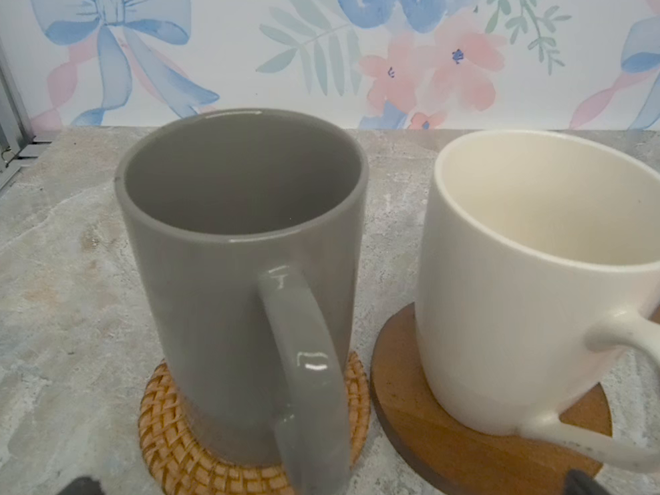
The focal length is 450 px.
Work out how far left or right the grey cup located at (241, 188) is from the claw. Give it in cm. 3.3 centimetres to the left.
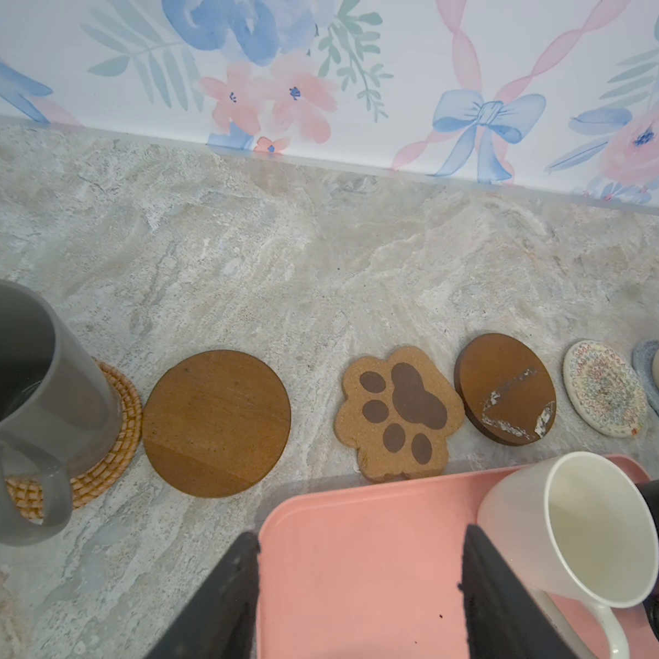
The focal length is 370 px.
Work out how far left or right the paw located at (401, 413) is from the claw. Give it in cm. 4.0 centimetres to the right.
